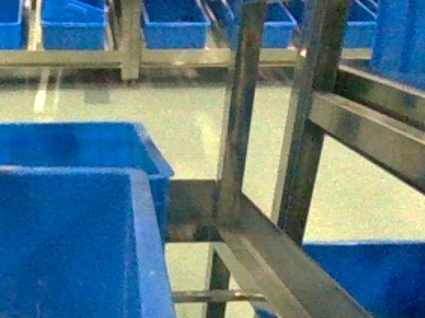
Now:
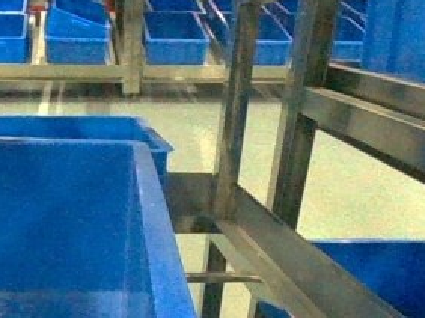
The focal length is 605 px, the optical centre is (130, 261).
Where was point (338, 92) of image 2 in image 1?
[349, 100]
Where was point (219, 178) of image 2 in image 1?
[222, 185]
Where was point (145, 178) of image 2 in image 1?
[143, 227]
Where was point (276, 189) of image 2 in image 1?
[283, 192]
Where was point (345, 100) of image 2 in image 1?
[357, 110]
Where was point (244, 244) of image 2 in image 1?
[249, 259]
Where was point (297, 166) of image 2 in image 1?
[305, 173]
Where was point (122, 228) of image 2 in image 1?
[121, 262]
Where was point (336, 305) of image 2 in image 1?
out of view
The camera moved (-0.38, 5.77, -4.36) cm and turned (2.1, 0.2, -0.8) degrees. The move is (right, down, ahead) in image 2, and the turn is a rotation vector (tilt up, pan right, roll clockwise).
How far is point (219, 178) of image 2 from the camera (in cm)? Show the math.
In image 1: (222, 185)
Lens distortion: small
With the camera's turn undone = (222, 185) rotated by (-2.1, -0.2, 0.8) degrees = (220, 209)
Parallax in y = 209 − 178 = 31 px
Pixels from centre = 209 − 261 = -52 px
Depth = (focal length × move down − pixels from centre × move ahead) / parallax = (605 × 5.77 − (-52) × (-4.36)) / 31 = (3490.85 − 226.72) / 31 = 3264.13 / 31 = 105.3 cm
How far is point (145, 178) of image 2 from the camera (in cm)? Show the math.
In image 1: (143, 227)
Lens distortion: small
With the camera's turn undone = (143, 227) rotated by (-2.1, -0.2, 0.8) degrees = (141, 249)
Parallax in y = 249 − 178 = 71 px
Pixels from centre = 249 − 261 = -12 px
Depth = (focal length × move down − pixels from centre × move ahead) / parallax = (605 × 5.77 − (-12) × (-4.36)) / 71 = (3490.85 − 52.32) / 71 = 3438.53 / 71 = 48.4 cm
